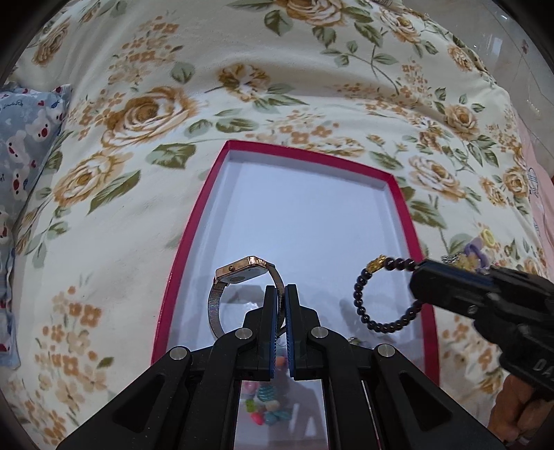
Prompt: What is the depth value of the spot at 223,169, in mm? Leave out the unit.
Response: 246

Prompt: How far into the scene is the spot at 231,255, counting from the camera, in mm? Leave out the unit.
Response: 197

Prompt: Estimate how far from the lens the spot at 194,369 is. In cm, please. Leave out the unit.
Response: 6.2

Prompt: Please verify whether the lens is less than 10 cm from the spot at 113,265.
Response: No.

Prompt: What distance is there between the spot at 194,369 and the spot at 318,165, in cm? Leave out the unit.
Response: 26.2

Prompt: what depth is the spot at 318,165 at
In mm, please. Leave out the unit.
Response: 269

